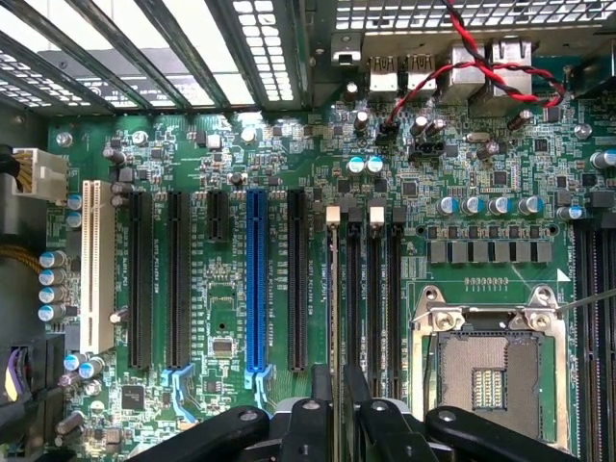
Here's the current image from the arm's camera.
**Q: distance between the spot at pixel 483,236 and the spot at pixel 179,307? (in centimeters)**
16.0 cm

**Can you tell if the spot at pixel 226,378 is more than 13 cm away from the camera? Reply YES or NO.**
YES

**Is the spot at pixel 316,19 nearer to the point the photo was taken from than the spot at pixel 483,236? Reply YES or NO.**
YES

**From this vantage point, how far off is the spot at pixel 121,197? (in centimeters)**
19.4 cm

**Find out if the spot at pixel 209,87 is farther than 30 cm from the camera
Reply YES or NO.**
NO

